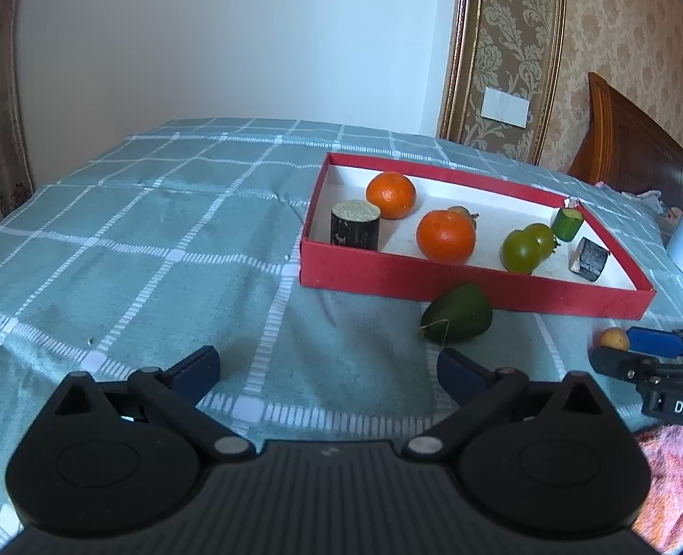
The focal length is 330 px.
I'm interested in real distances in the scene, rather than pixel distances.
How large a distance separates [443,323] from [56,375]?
0.699 feet

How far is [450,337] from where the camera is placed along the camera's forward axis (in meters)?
0.173

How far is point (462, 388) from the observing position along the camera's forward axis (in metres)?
0.118

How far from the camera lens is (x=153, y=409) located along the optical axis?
0.236 feet

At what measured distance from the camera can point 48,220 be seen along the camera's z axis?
23.8cm

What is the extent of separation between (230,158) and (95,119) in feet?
2.150

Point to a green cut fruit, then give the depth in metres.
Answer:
(457, 319), 0.169 metres

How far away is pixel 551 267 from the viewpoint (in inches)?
10.47

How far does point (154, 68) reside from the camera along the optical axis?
62.4 centimetres

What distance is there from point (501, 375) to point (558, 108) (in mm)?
1201

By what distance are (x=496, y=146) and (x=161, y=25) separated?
98.8 centimetres

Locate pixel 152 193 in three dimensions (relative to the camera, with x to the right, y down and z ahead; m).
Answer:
(-0.193, -0.085, 0.292)

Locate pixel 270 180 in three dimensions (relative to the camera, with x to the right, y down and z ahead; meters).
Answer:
(-0.075, -0.104, 0.339)

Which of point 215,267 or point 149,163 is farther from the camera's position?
point 149,163

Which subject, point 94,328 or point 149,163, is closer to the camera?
point 94,328

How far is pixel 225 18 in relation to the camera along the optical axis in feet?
1.946

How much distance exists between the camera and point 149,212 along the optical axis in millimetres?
264

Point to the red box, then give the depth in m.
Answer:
[381, 277], 0.195 m

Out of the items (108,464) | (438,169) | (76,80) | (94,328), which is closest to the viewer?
(108,464)
